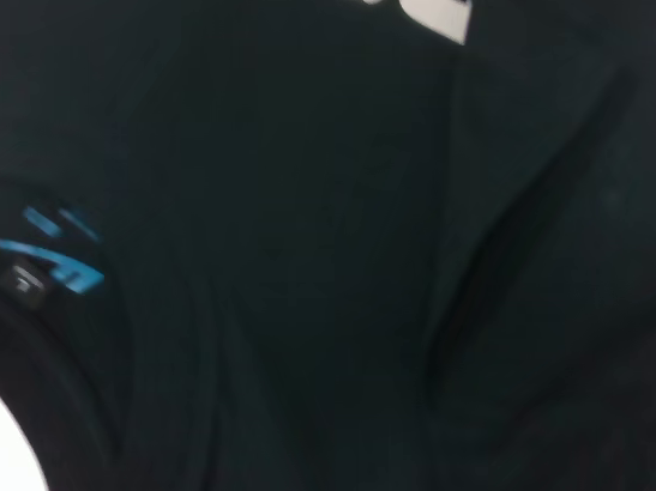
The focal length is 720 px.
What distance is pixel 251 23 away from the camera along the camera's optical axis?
0.902 ft

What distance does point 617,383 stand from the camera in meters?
0.227

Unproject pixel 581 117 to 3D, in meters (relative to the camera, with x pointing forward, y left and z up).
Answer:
(0.245, -0.085, 0.043)

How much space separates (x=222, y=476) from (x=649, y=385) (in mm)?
140

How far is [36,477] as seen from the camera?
24.9cm

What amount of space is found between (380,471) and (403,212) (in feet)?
0.283

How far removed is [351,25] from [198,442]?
157 mm

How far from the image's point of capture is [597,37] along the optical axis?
0.823 ft

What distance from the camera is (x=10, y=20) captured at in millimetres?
294

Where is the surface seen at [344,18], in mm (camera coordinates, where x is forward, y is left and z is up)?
(268, -6, 83)

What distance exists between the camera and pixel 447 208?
0.247 meters

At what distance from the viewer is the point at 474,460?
0.753 ft

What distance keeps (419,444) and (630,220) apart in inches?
3.94

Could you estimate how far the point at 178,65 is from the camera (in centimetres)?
27.6

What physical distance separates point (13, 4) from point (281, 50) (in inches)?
4.46

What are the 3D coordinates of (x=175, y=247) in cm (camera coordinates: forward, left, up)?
(26.1, 5.4, -0.1)

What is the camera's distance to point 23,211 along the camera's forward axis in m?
0.273

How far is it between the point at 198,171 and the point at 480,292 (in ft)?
0.359
